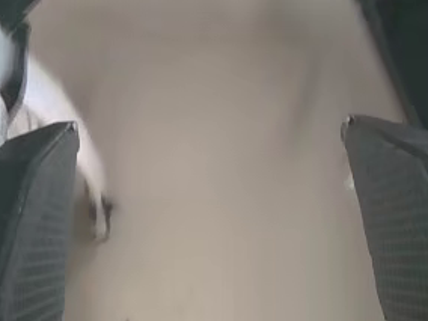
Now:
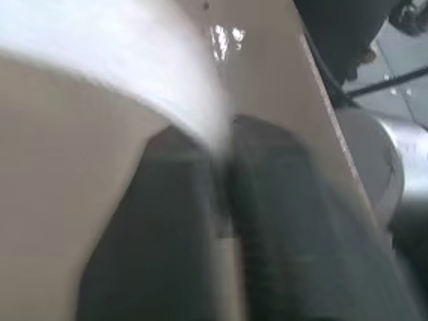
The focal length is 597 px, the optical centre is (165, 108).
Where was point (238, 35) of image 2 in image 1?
hidden
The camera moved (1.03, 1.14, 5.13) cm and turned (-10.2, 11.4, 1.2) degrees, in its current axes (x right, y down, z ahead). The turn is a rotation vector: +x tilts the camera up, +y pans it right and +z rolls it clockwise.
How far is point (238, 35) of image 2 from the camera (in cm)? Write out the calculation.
Same point in image 1: hidden, so can't triangulate
Depth ≈ 15.7 cm
